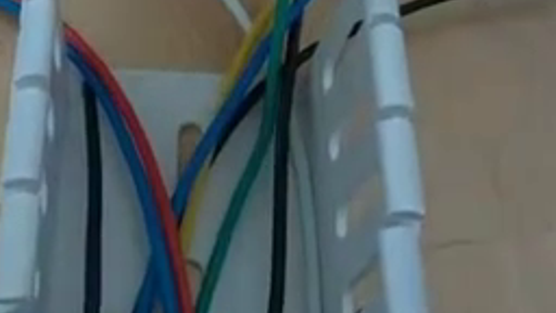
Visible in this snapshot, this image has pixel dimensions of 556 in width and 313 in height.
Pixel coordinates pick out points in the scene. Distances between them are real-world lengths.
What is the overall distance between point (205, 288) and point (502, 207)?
56 mm

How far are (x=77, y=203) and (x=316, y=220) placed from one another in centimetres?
4.4

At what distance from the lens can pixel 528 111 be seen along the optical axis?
5.84 inches

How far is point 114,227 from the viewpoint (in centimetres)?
12.5

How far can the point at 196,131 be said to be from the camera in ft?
0.45

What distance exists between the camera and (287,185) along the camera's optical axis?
135mm

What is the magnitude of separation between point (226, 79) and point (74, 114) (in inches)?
1.23

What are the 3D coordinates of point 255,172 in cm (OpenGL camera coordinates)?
(-0.5, -0.3, -13.3)

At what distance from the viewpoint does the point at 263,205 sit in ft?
0.44

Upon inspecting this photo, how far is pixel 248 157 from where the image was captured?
137 mm

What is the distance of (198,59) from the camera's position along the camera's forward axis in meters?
0.15

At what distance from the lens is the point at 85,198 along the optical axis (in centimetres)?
12.6

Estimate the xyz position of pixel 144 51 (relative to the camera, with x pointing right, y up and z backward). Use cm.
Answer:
(-2.8, 2.2, -14.5)
